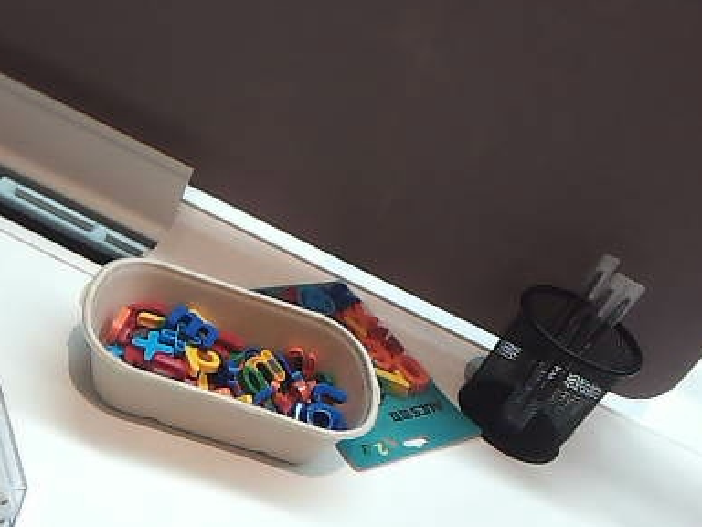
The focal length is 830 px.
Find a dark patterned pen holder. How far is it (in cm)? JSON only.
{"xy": [556, 361], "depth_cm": 56.4}
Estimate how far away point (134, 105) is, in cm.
67.1
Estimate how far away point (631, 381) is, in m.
0.667
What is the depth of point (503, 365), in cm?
60.1
